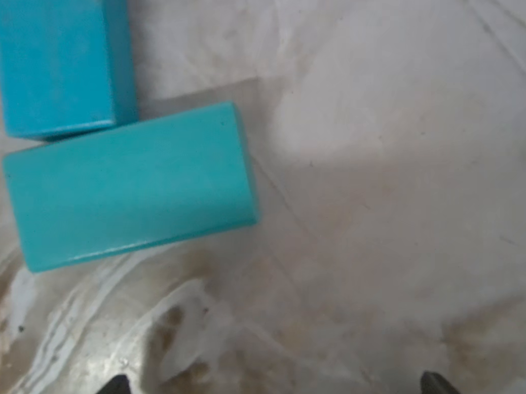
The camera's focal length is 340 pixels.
object length the short teal block located at (123, 187):
2.4 in
the short teal block located at (123, 187) z distance from camera:
3.3 in
depth to the long teal block located at (56, 11):
3.3 in
